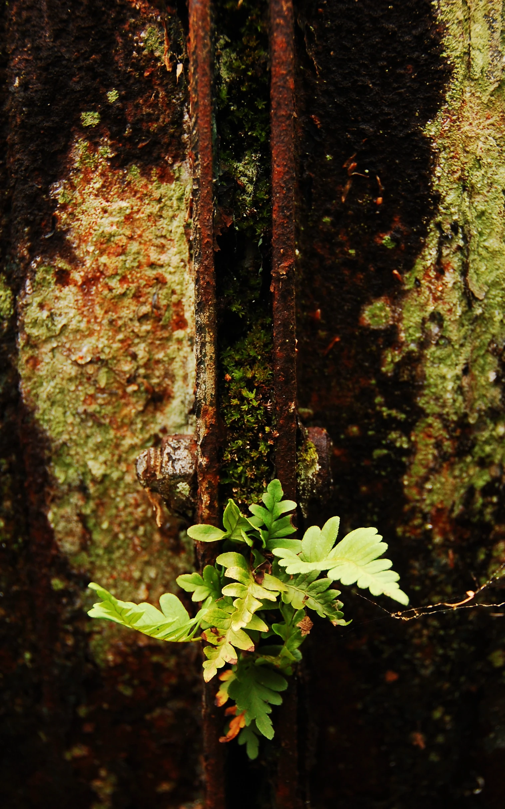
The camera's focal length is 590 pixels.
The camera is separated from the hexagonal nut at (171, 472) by 27 centimetres.
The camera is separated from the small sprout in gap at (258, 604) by 23 centimetres.
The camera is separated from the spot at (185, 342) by 32 centimetres.
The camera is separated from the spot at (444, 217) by 31 centimetres.
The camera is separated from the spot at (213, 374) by 25 centimetres.
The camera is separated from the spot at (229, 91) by 26 centimetres.
